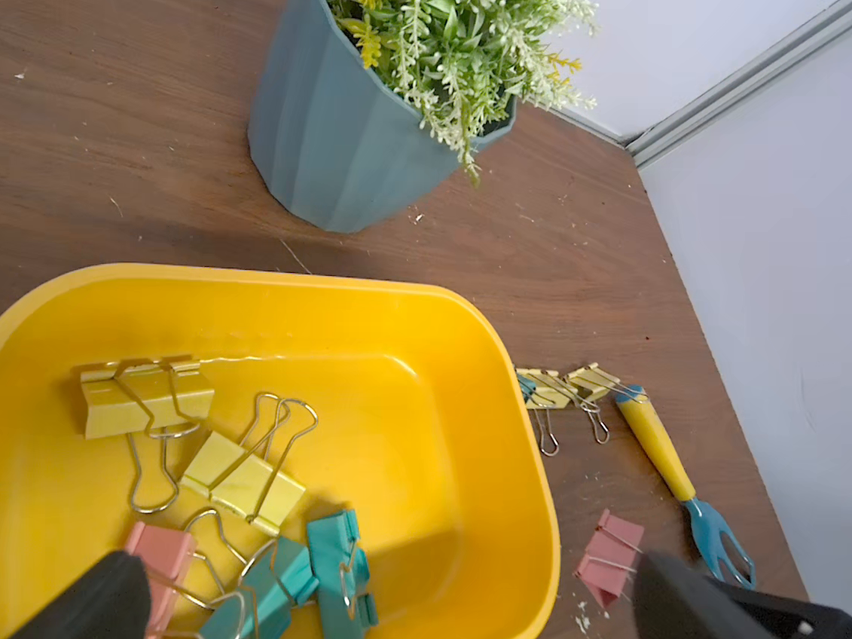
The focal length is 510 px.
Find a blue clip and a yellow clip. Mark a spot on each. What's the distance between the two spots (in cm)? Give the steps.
Blue clip: at (340, 563), depth: about 23.7 cm
Yellow clip: at (229, 475), depth: about 22.8 cm
Difference in the image plane: about 6.4 cm
Depth difference = 23.7 - 22.8 = 0.9 cm
Straight-line distance = sqrt(difference in the image plane^2 + depth difference^2) = sqrt(6.4^2 + 0.9^2) = 6.5 cm
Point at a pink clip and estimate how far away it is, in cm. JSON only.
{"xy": [164, 547], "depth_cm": 20.2}
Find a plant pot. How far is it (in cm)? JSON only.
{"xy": [349, 157], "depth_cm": 26.6}
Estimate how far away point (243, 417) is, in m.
0.26
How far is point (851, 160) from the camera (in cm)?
54.4
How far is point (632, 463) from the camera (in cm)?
43.1
